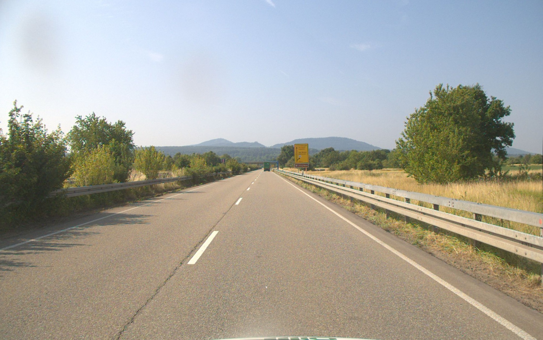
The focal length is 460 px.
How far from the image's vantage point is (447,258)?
26.9 ft

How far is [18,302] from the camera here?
514 centimetres

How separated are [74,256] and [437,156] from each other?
33825 millimetres

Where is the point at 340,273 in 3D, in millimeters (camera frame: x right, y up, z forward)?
(938, -1478, 6675)

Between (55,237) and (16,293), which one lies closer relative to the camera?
(16,293)

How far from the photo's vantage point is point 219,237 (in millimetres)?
10148

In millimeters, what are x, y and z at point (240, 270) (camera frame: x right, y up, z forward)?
(-528, -1479, 6860)

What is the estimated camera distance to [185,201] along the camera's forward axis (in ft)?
67.0

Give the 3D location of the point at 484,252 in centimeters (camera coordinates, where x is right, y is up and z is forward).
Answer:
(355, -138, 780)

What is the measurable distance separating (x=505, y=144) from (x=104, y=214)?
53014 mm

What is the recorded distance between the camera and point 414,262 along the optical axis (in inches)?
291

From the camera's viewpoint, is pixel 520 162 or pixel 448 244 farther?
pixel 520 162

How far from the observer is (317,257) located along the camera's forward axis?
25.8 feet

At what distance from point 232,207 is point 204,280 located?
1116cm

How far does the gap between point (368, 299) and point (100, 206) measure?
49.5ft

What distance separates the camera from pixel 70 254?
8.03 meters

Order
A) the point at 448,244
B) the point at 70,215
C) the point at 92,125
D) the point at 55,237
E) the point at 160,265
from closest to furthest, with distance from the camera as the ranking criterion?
the point at 160,265 < the point at 448,244 < the point at 55,237 < the point at 70,215 < the point at 92,125

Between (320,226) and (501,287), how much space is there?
6.25 m

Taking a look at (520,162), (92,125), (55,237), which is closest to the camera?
(55,237)

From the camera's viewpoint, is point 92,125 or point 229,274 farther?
point 92,125

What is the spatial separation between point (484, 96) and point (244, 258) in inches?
2088

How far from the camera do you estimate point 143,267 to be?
699cm

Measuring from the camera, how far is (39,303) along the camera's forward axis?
518 cm
